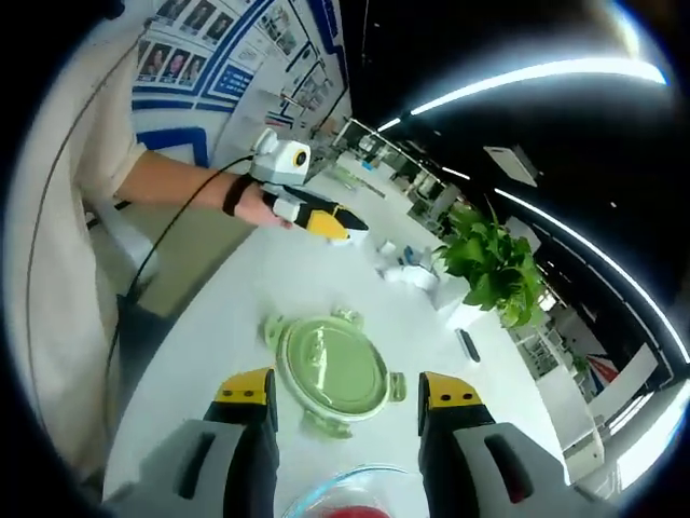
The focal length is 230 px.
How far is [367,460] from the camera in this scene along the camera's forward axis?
0.616 ft

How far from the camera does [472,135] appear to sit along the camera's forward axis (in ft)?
11.470

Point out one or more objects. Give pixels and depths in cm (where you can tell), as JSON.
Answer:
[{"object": "clear container", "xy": [323, 486]}, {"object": "wall", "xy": [216, 54]}, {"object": "green lid", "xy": [332, 369], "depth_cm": 27.0}, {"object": "leafy potted plant", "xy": [491, 264], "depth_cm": 46.6}, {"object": "worktop", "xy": [259, 291], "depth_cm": 30.0}, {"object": "tomato", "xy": [361, 509]}]

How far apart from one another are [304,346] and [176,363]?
0.157 m

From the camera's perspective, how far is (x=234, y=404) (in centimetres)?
6.8

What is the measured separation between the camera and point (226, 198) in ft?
0.980

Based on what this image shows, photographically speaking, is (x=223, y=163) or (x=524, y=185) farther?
(x=524, y=185)

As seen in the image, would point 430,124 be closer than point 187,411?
No

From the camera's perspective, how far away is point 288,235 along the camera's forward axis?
45.9 cm

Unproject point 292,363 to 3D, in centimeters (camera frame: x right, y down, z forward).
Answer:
(-7.2, 11.0, 23.8)

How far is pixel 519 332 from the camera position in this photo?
346.3 cm

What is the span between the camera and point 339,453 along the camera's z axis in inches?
7.12

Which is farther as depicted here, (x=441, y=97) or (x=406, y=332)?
(x=441, y=97)

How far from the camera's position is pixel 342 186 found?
44.53 inches

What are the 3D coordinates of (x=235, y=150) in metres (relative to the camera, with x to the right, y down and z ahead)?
(-1.400, -1.357, 2.153)

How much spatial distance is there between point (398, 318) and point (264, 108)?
289.1 cm

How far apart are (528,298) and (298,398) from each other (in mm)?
498

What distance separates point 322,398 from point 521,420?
2.012ft
